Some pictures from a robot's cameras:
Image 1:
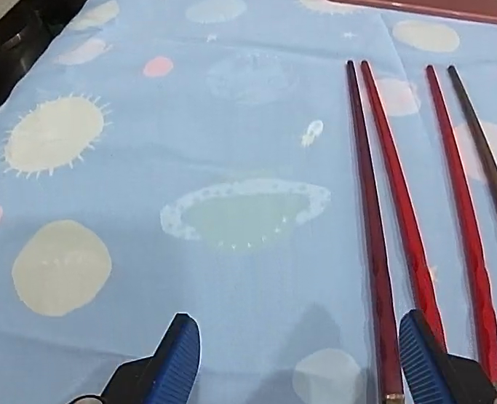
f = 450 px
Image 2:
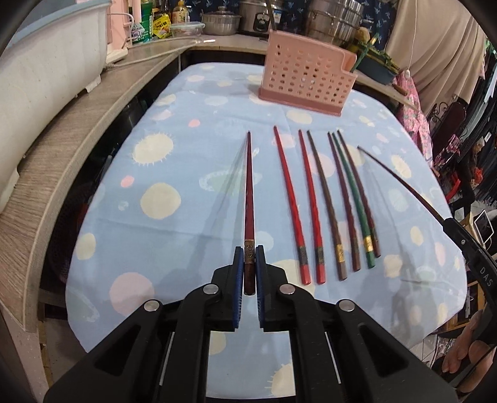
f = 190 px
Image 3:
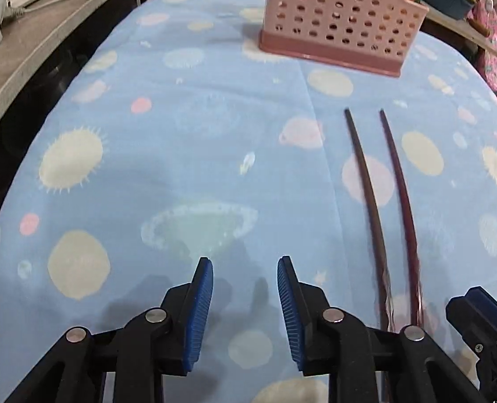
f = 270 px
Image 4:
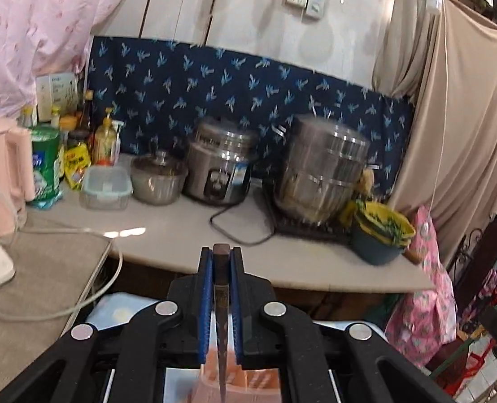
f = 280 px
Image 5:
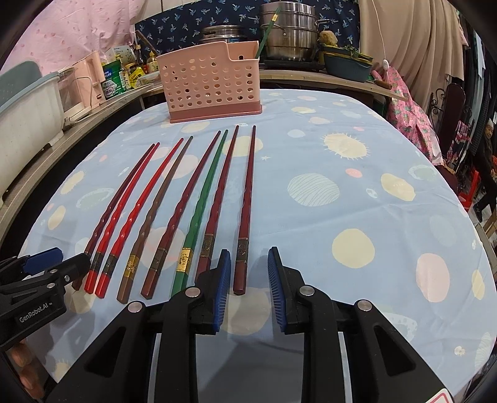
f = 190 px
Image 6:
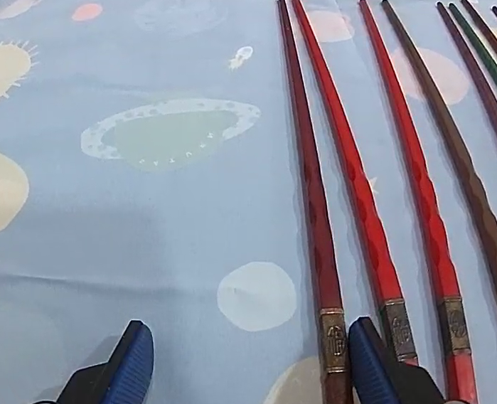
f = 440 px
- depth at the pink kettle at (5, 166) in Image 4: 15.5 inches.
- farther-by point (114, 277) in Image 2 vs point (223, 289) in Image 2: 2.8 inches.
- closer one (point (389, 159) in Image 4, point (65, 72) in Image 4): Point (65, 72) in Image 4.
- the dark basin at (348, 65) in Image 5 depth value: 21.8 inches.
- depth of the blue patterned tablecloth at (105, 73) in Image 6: 8.1 inches.
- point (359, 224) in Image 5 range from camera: 5.6 inches.
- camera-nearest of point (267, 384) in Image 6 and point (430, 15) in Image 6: Point (267, 384) in Image 6.
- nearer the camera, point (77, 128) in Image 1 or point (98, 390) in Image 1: Point (98, 390) in Image 1.
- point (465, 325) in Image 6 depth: 4.9 inches.
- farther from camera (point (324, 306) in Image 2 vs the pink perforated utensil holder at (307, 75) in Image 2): The pink perforated utensil holder at (307, 75) in Image 2.
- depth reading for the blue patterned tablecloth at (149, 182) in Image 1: 8.4 inches.
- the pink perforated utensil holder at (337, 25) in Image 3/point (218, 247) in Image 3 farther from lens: The pink perforated utensil holder at (337, 25) in Image 3.
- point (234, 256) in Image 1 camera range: 7.3 inches.
